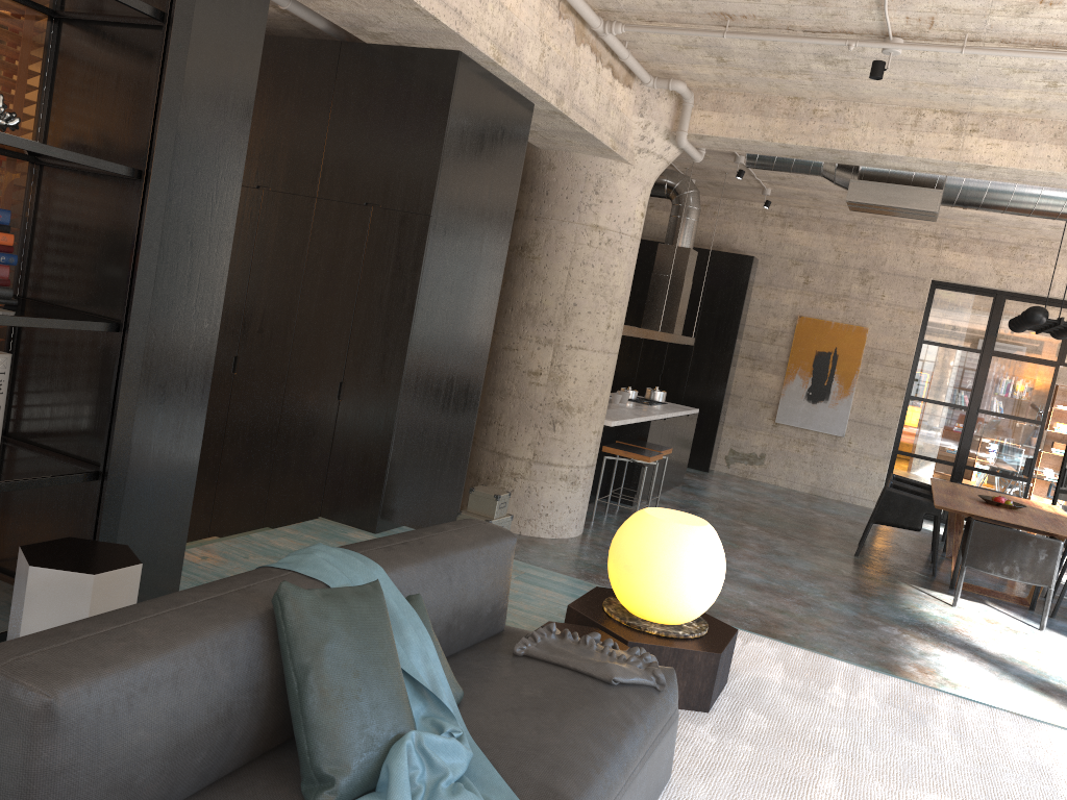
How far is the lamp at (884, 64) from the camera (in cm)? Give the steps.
Edge pixels: (894, 47), (870, 79)
Real size ≈ 22.2 cm
Apparent size = √((894 − 870)² + (79 − 47)²) = 40 px
Focal length ≈ 920 px
Depth = focal length × real size ÷ apparent size = 920 × 22.2 ÷ 40 = 510.6 cm
